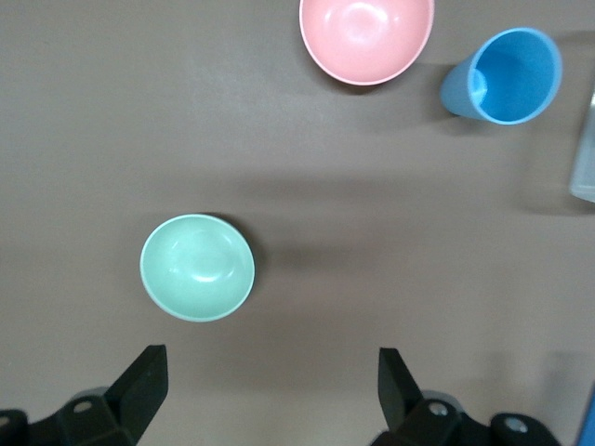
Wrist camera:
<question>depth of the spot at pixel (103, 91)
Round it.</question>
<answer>42 centimetres</answer>
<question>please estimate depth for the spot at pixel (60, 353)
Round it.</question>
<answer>51 centimetres</answer>
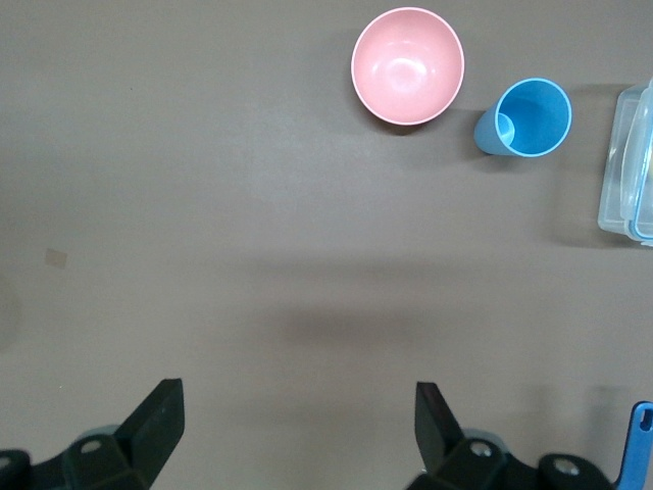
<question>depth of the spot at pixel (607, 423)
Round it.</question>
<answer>58 centimetres</answer>
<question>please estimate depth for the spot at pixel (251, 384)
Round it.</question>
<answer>57 centimetres</answer>
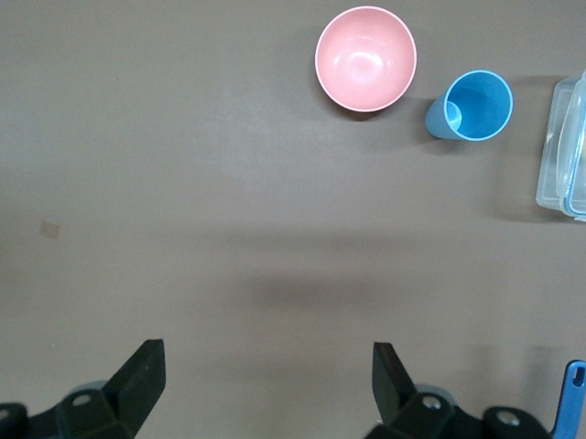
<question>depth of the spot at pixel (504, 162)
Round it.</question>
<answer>53 centimetres</answer>
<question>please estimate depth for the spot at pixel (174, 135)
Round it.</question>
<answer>53 centimetres</answer>
